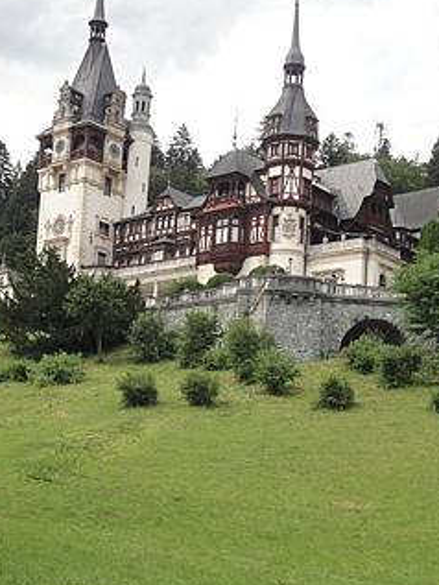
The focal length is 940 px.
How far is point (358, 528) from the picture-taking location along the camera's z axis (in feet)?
87.2

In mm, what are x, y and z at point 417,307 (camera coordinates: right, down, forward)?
(11365, 863, 54238)

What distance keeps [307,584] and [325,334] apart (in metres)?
38.8

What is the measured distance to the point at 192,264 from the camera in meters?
78.6

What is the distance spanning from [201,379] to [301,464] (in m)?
11.7

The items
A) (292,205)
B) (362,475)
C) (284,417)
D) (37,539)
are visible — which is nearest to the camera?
(37,539)

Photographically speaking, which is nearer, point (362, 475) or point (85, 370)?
point (362, 475)

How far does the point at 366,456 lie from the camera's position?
35486mm

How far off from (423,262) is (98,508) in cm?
3230

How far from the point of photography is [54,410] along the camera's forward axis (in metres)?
45.8

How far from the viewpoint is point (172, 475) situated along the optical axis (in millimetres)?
32780

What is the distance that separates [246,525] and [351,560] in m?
4.04

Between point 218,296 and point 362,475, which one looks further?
point 218,296

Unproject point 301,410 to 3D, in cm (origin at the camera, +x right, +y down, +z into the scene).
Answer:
(386, 554, 4401)

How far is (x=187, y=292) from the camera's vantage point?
64.4 meters

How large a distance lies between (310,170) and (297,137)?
275cm

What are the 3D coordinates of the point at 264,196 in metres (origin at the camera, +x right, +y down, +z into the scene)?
(3.57, -7.50, 75.61)

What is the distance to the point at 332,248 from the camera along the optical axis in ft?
239

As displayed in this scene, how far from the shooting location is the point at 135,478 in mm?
32333

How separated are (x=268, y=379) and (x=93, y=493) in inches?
741

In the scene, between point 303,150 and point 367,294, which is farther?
point 303,150

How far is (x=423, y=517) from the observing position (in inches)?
1089

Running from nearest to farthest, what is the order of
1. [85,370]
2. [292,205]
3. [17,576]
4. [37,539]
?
[17,576] < [37,539] < [85,370] < [292,205]
